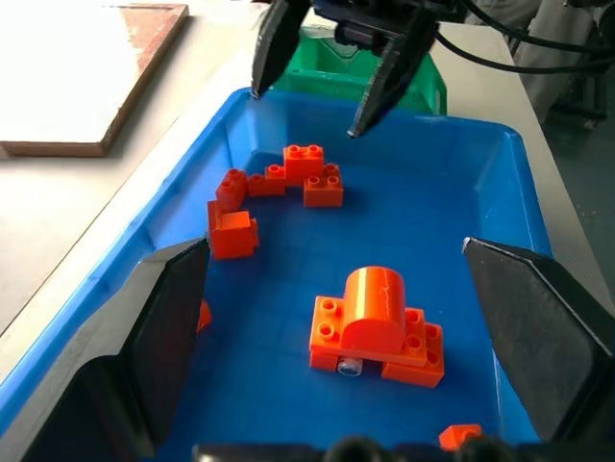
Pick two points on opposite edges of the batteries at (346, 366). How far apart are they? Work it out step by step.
Real size ≈ 1.3 cm
Opposite edges: (337, 365), (361, 368)
Size in pixels = √((361 − 337)² + (368 − 365)²) = 24 px
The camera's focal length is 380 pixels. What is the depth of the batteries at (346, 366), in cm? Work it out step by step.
Depth = focal length × real size / size in pixels = 380 × 1.3 / 24 = 20.6 cm
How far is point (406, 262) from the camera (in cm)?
26.5
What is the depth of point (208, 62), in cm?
47.9
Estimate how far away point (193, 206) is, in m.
0.257
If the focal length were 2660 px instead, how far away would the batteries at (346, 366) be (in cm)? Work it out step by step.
Depth = focal length × real size / size in pixels = 2660 × 1.3 / 24 = 144.1 cm
